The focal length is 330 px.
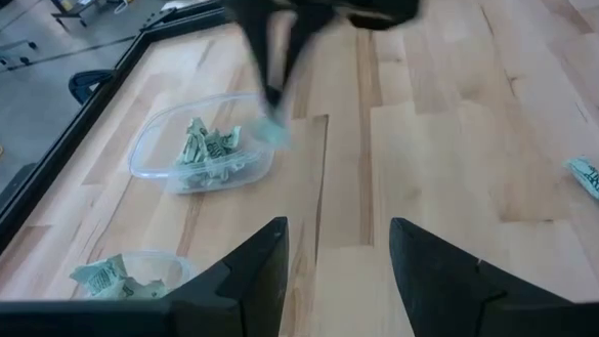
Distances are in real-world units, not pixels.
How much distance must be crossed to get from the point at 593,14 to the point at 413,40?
6.94 inches

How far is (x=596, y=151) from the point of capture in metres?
0.237

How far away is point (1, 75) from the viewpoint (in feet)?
10.906

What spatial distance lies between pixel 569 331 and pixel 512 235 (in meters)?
0.212

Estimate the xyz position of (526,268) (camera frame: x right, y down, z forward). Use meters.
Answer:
(0.144, 0.064, 0.203)

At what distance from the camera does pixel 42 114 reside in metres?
2.538

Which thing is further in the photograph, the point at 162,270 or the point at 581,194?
the point at 162,270

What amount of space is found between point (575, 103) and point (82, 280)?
0.397 m

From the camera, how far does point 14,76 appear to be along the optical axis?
320.5 cm

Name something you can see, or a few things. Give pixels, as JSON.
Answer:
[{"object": "clear tub", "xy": [200, 151]}, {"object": "wrapper", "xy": [274, 133]}]

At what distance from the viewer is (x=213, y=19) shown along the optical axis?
1.912 feet

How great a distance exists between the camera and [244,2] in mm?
205

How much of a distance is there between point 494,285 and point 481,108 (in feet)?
0.912

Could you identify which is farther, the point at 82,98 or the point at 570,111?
the point at 82,98

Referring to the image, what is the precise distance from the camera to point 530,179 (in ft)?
0.784

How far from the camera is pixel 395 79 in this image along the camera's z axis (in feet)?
1.168

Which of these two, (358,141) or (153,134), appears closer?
(358,141)

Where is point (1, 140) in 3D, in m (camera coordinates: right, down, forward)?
(-2.157, -0.199, 2.453)
